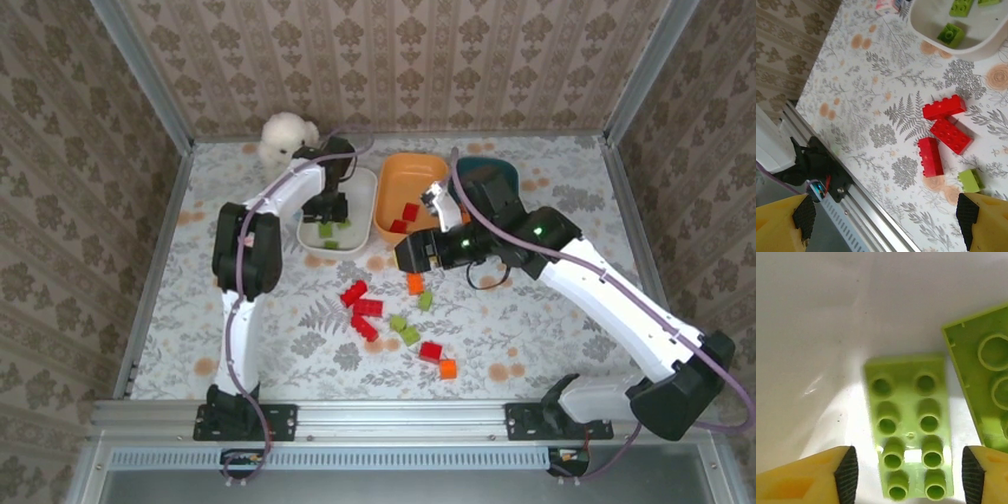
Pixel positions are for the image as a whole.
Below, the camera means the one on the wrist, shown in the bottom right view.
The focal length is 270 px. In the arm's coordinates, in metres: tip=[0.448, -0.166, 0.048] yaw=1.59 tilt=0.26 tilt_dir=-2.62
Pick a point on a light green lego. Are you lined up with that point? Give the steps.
Light green lego: at (909, 426)
Where the gripper would land: (914, 436)
Offset right in the image ≈ -0.002 m
Offset up in the image ≈ 0.004 m
Image right, in the arm's axes = (cos(yaw), sin(yaw)) = (cos(1.59), sin(1.59)) = (-0.019, 1.000)
Image up, in the arm's axes = (-sin(yaw), cos(yaw)) = (-1.000, -0.019)
Move = offset right × image right + offset up × image up = -0.002 × (-0.019, 1.000) + 0.004 × (-1.000, -0.019) = (-0.004, -0.002) m
Goal = tip + move = (0.448, -0.166) + (-0.004, -0.002) = (0.444, -0.168) m
Length of the move = √((-0.004)² + (-0.002)²) = 0.004 m
Lined up (within 0.02 m)? 0.004 < 0.02, so yes
